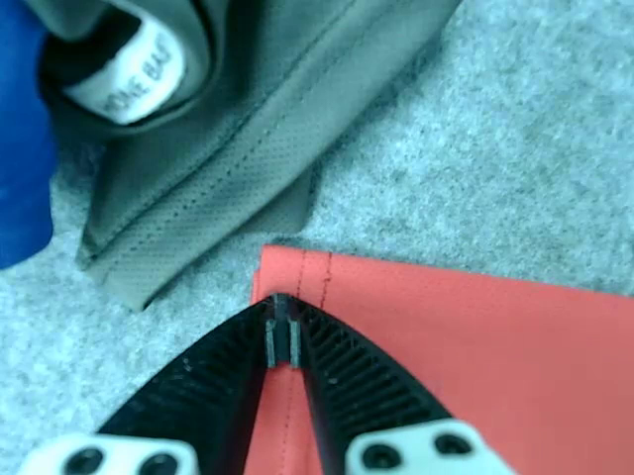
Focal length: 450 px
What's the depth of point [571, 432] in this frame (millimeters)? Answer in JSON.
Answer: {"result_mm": 129}
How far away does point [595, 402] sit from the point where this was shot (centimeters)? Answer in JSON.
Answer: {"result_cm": 12.8}
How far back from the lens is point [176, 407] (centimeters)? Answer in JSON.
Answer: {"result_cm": 8.5}
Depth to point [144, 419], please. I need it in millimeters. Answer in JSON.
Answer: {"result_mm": 83}
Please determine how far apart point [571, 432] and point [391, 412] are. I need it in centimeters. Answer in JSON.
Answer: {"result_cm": 7.8}
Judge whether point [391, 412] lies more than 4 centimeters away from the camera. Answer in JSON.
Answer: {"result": true}
